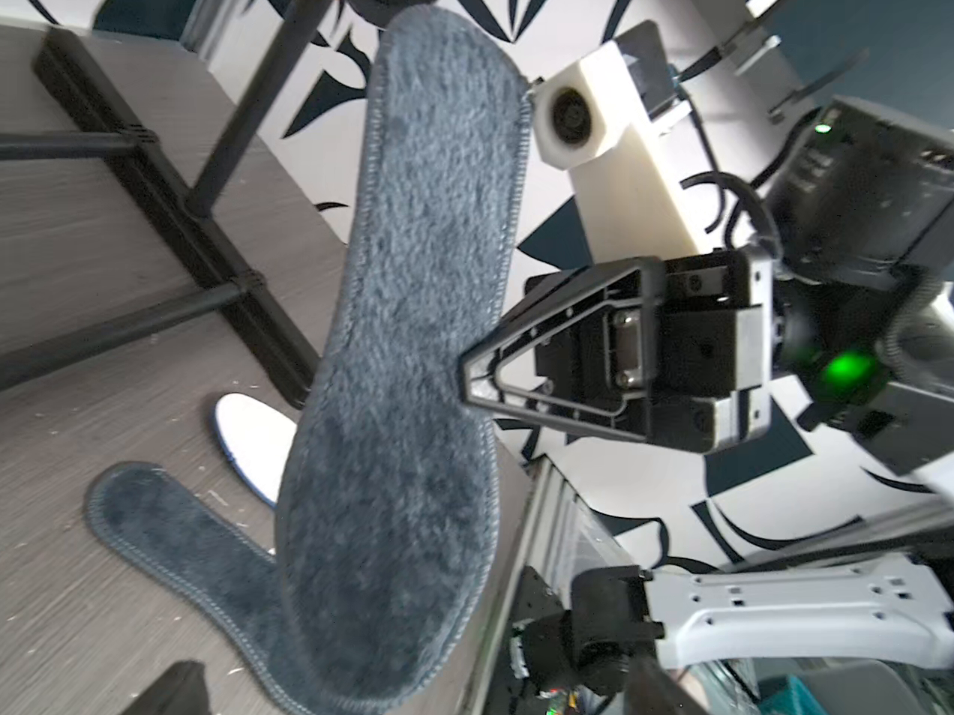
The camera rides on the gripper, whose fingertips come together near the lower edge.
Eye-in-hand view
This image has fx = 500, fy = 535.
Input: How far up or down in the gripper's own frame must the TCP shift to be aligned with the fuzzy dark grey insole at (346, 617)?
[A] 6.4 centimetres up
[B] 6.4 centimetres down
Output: B
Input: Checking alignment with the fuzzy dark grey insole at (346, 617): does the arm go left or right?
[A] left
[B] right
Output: A
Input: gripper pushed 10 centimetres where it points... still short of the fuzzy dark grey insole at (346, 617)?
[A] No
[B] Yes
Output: A
